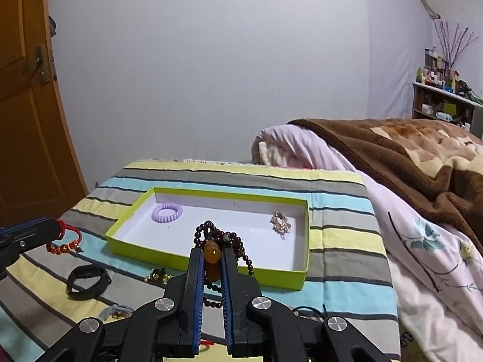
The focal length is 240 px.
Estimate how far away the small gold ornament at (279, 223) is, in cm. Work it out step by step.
Real size ≈ 3.9 cm
Edge pixels: (271, 216), (290, 232)
Size in pixels = √((290 - 271)² + (232 - 216)²) = 25 px
Distance from the camera = focal length · real size / size in pixels = 240 · 3.9 / 25 = 37.4 cm
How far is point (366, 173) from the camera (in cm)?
56.2
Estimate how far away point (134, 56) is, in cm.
115.4
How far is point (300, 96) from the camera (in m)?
1.419
